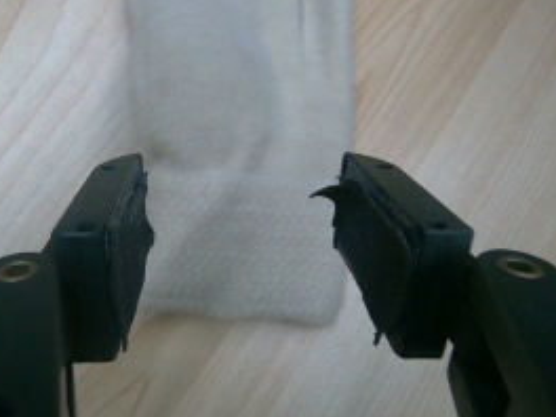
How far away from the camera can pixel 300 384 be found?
168mm

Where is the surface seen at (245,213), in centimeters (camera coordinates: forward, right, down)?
(17.6, -1.3, 0.2)

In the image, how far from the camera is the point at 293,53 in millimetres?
196

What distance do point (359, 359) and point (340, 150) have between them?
0.081m

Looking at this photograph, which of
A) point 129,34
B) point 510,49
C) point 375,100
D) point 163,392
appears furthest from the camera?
point 510,49

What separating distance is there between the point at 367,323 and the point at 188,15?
144 mm

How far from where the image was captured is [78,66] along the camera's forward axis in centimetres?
17.2

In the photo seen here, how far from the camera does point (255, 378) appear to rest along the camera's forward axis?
0.539ft

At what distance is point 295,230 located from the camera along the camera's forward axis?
0.180 m

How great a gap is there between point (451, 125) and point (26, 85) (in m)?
0.177

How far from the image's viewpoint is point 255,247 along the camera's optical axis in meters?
0.174

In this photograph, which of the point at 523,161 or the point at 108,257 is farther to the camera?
the point at 523,161

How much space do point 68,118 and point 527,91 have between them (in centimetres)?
20.0

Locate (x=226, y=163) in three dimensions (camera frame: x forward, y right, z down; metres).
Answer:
(0.178, -0.021, -0.018)

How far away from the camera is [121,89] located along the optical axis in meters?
0.174

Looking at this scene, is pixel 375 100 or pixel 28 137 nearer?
pixel 28 137

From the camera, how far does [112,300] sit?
0.248 feet

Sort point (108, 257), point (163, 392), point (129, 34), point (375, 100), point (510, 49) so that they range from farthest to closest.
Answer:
point (510, 49) > point (375, 100) > point (129, 34) > point (163, 392) > point (108, 257)

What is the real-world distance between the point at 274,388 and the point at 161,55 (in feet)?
0.446

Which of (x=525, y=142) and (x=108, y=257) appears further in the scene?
(x=525, y=142)

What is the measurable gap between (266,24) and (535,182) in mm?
133

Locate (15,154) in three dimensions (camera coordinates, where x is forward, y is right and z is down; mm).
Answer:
(159, -98, -20)

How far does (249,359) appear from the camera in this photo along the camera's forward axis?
6.50 inches
